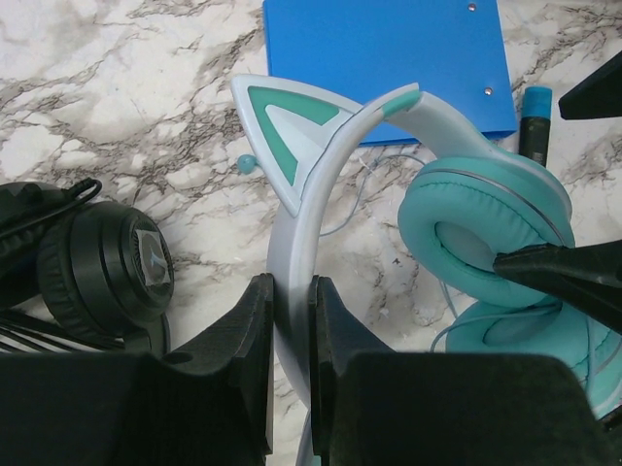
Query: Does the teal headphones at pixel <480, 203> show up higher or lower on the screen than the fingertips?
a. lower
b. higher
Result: b
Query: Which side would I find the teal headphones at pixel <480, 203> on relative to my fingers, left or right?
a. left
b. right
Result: b
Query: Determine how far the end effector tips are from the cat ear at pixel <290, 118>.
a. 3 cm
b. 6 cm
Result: b
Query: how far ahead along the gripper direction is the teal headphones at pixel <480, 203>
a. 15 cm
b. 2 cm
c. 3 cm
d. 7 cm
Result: c
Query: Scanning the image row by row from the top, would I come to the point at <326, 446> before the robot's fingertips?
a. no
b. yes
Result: a
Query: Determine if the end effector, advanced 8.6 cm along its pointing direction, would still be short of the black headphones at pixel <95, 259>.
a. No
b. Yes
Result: a
